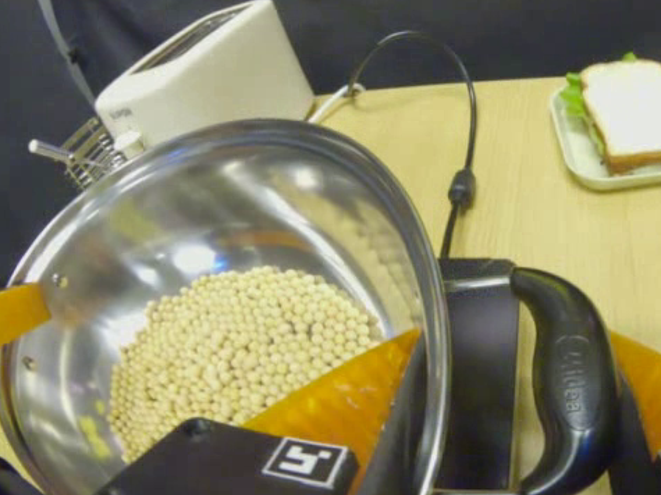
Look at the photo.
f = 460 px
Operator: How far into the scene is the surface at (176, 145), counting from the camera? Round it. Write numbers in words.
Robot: twenty-six centimetres
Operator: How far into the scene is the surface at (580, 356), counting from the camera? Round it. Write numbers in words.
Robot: ten centimetres
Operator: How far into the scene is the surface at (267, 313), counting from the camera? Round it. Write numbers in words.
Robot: twenty-three centimetres
